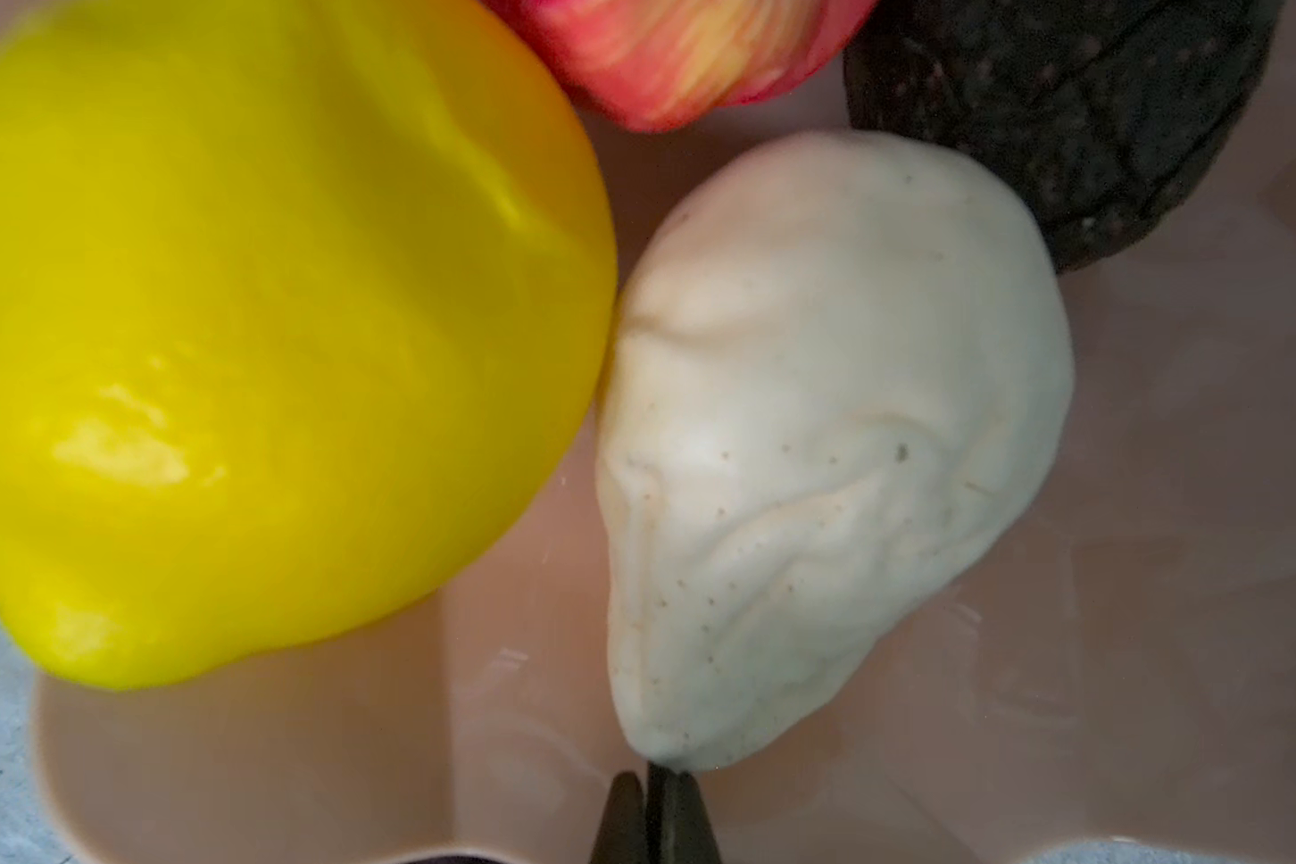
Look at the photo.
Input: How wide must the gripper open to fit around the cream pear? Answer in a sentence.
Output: The real width of the cream pear is roughly 6.7 cm.
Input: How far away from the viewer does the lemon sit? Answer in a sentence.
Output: The distance between the lens and the lemon is 4.9 cm.
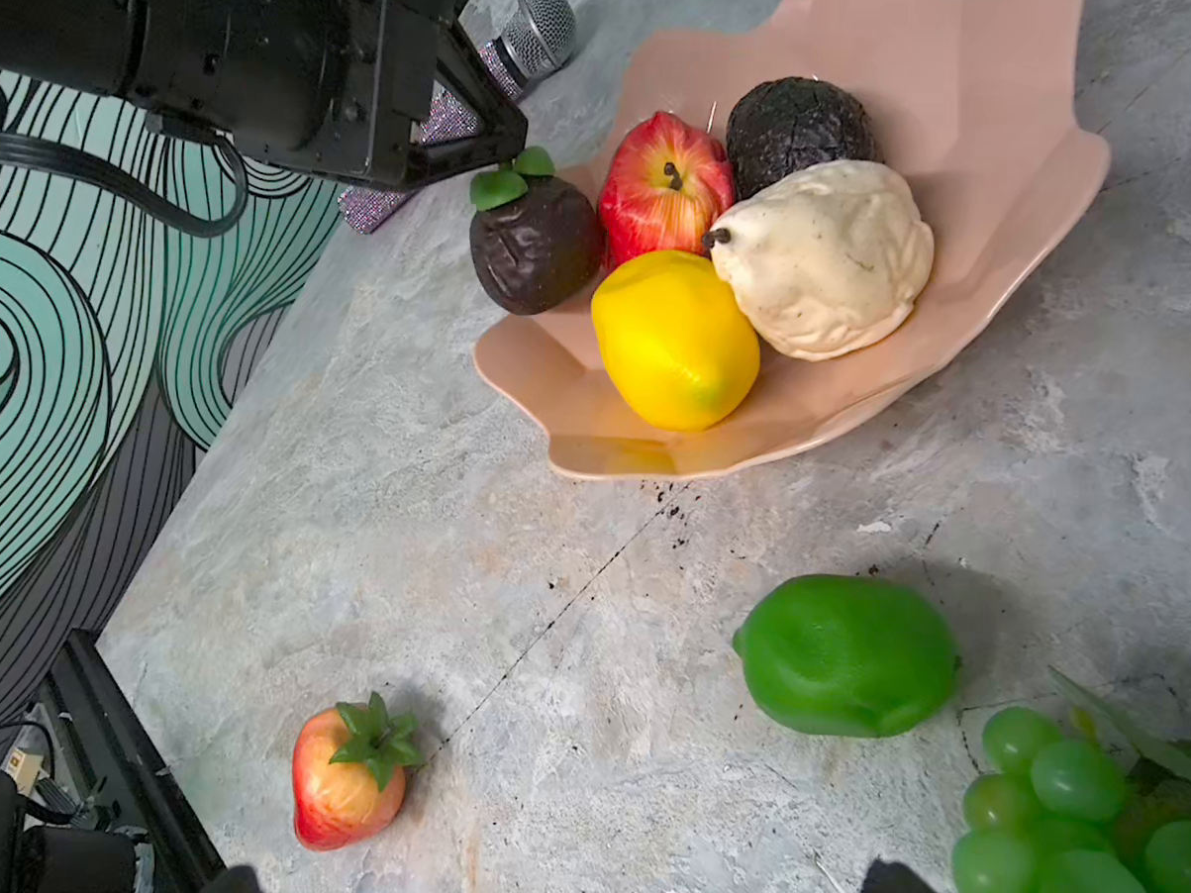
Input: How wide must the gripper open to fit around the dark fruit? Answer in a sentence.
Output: The real width of the dark fruit is roughly 6.0 cm.
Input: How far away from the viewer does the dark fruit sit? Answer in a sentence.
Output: The distance between the lens and the dark fruit is 29.6 cm.
